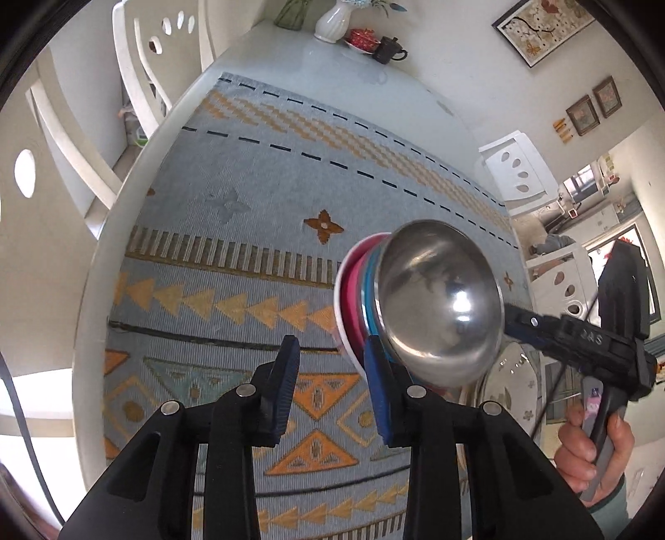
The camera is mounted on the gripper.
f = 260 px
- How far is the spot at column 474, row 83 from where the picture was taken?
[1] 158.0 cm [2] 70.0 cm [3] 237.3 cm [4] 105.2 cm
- [2]
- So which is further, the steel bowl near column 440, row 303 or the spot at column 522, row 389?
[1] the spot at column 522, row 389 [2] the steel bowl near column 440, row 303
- [1]
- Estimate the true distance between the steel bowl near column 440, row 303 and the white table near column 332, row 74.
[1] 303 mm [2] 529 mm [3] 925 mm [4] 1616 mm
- [2]
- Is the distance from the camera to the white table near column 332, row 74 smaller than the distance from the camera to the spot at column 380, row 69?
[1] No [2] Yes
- [2]
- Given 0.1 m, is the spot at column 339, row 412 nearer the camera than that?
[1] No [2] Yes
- [1]
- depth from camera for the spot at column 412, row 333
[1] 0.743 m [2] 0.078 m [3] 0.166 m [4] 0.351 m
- [3]
